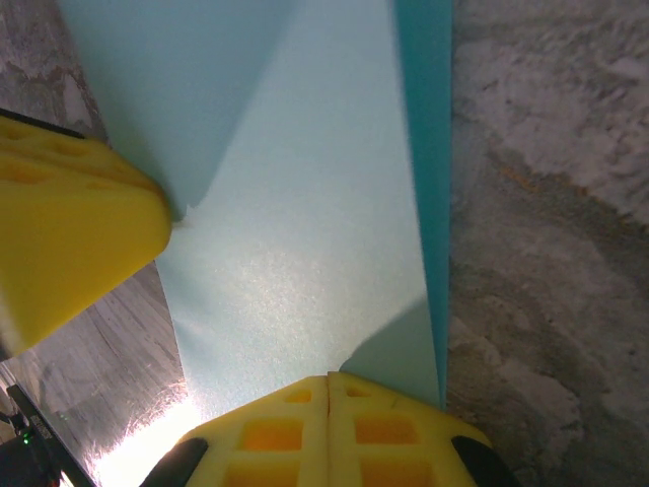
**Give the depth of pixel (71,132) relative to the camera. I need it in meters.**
Approx. 0.109 meters

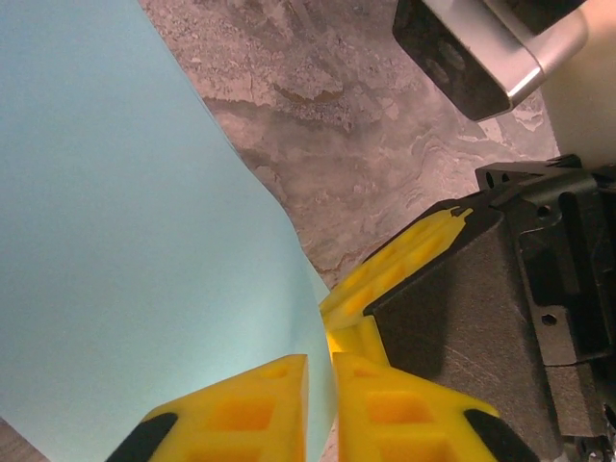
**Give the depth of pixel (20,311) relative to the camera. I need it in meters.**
Approx. 0.096 meters

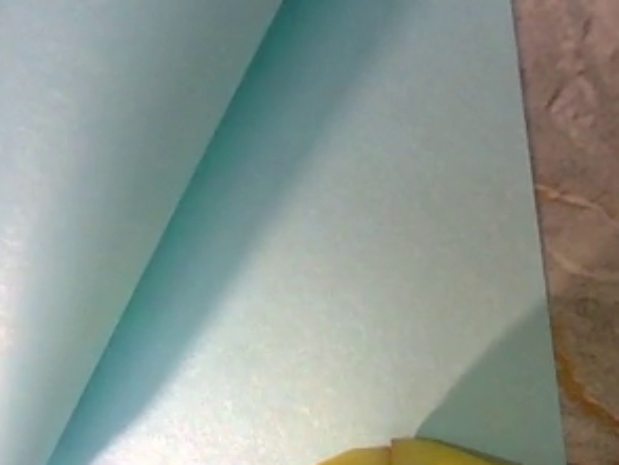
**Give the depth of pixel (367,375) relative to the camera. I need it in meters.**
Approx. 0.092 meters

